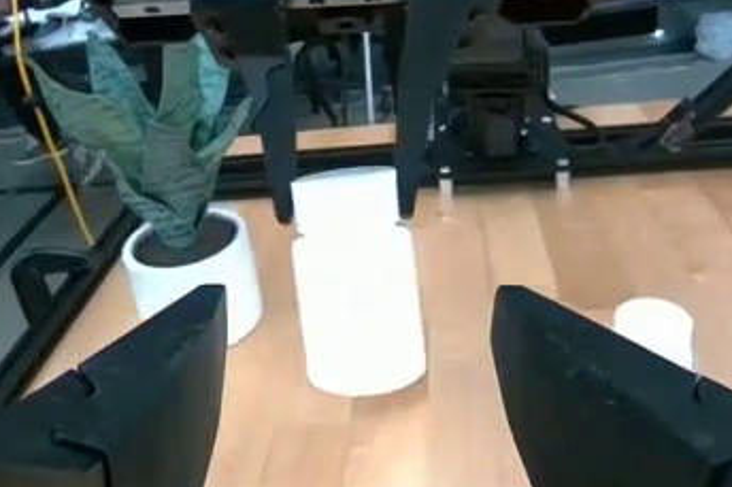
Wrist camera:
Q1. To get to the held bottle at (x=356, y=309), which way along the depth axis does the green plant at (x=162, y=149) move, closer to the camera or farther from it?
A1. Closer

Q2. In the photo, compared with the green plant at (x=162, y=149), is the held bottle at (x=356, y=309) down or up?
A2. Down

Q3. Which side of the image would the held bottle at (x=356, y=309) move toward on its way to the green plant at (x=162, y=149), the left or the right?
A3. Left

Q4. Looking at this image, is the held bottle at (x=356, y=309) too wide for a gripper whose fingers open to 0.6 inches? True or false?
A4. True

